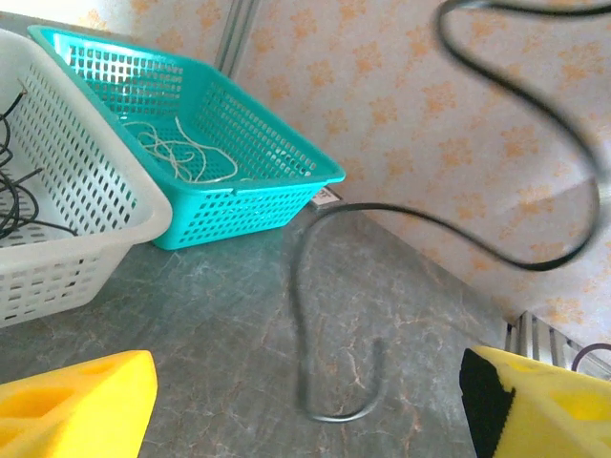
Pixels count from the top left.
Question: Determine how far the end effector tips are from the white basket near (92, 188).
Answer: 0.290 m

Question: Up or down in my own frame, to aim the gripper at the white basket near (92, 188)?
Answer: down

